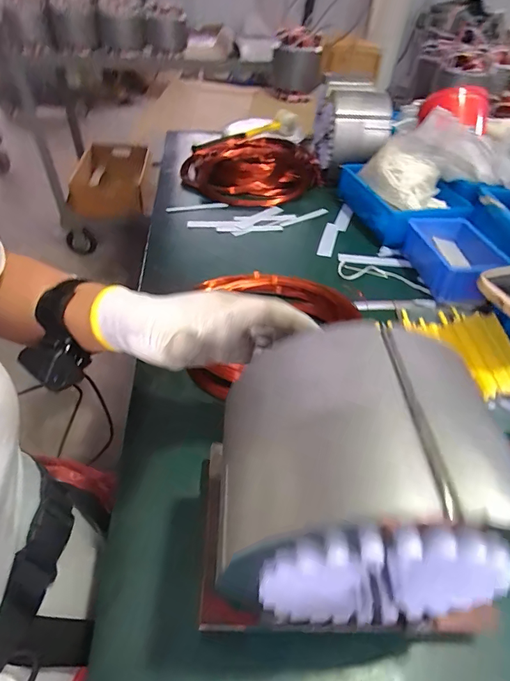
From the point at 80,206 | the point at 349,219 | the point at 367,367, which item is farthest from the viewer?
the point at 80,206

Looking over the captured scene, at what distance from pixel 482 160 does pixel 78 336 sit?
2.124 feet

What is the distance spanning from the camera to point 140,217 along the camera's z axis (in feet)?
6.146

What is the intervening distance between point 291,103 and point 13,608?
1414 mm

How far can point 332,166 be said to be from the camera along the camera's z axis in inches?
31.28

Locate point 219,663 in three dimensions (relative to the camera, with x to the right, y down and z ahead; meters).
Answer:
(-0.024, 0.216, 0.265)

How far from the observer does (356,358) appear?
193mm

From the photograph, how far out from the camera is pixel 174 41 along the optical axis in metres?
1.542

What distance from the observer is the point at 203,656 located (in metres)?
0.267

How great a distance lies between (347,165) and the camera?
28.85 inches

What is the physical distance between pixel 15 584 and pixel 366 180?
706mm

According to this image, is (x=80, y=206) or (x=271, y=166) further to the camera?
(x=80, y=206)

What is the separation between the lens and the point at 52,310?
34.5cm

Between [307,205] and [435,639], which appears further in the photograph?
[307,205]

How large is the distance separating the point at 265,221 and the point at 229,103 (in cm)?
83.9

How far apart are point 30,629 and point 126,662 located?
0.085 meters

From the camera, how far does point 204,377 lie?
16.39 inches

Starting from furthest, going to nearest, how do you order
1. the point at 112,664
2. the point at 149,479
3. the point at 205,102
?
the point at 205,102, the point at 149,479, the point at 112,664

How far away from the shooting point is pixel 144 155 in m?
2.053

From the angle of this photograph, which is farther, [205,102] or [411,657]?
[205,102]

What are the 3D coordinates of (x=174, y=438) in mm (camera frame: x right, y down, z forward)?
(-76, 93, 375)

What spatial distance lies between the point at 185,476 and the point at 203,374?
108 mm

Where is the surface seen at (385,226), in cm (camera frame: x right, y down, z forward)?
(21.3, -18.6, 64.5)
